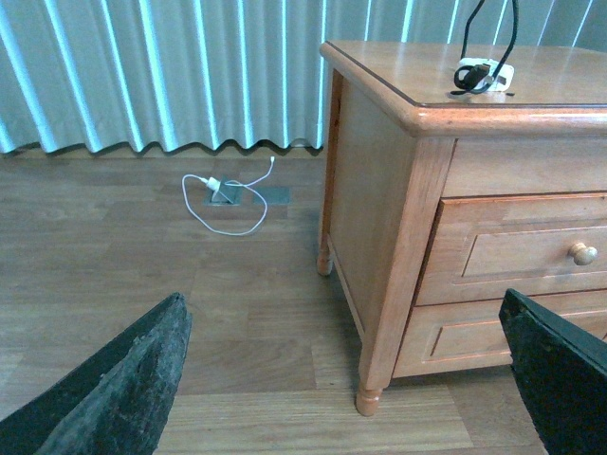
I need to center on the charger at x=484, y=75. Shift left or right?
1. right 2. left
1
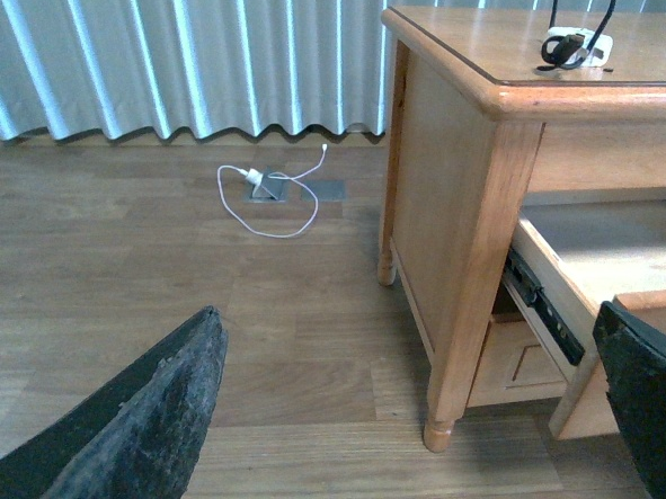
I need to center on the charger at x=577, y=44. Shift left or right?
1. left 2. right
2
